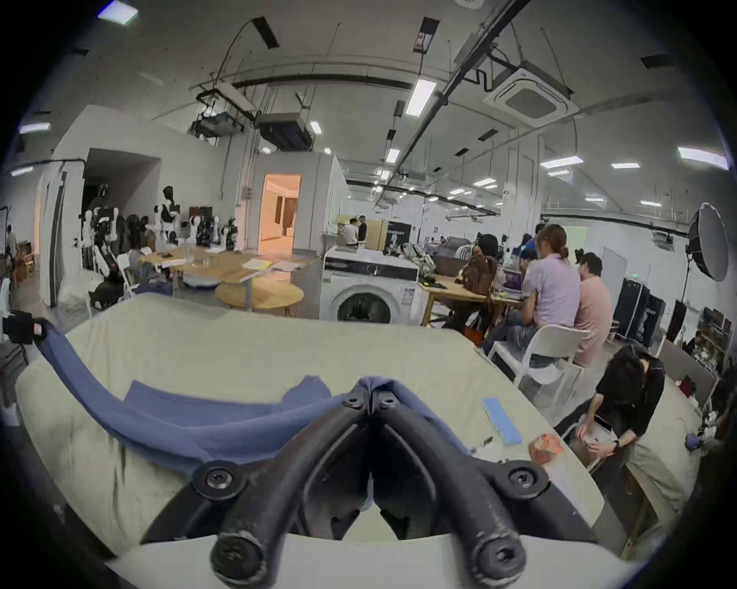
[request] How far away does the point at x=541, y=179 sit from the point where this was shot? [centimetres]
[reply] About 458.7 centimetres.
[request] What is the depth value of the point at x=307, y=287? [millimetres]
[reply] It's 3422 millimetres away.
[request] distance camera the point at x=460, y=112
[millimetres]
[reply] Roughly 4566 millimetres.
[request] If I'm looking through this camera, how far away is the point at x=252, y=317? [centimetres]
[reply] I'd say 95.3 centimetres.
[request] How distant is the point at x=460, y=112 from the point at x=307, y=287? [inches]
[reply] Around 255.8 inches, point to point.
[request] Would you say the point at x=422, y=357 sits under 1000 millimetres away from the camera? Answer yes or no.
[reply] yes
